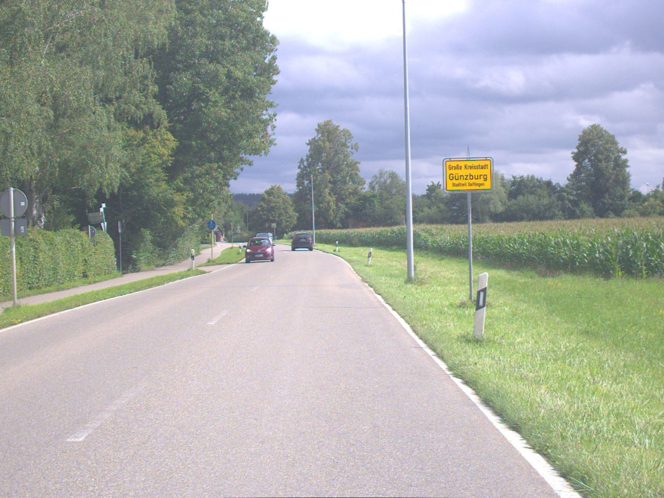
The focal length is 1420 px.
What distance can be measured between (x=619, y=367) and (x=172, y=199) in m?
64.2

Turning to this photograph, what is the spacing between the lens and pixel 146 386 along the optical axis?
44.3 feet

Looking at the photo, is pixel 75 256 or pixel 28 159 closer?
pixel 28 159

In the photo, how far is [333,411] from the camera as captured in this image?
11.9 metres

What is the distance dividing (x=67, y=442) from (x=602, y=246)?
38.4 meters

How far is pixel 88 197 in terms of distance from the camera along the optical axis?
7011 centimetres

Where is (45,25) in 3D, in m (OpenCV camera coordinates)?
(-10.45, -8.10, 51.91)

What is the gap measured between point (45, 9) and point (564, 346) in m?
28.8

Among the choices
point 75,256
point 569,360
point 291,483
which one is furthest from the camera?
point 75,256

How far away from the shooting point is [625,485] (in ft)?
26.6

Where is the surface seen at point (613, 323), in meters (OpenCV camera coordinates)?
(4.37, 1.15, 22.11)

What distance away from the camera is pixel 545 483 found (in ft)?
28.0

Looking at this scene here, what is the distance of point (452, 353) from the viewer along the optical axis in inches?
661

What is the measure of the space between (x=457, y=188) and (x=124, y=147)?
3842 centimetres

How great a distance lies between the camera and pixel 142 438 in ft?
33.6

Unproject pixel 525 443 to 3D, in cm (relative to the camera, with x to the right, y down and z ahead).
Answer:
(138, 138, 1020)

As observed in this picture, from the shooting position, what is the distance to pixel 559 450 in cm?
952

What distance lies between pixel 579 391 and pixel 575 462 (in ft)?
14.9

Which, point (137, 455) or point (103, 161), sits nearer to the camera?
point (137, 455)

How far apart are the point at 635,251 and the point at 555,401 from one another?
3378 cm

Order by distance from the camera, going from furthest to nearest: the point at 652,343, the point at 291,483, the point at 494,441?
the point at 652,343 > the point at 494,441 > the point at 291,483

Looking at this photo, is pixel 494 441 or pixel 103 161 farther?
pixel 103 161

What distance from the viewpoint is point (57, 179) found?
62905mm
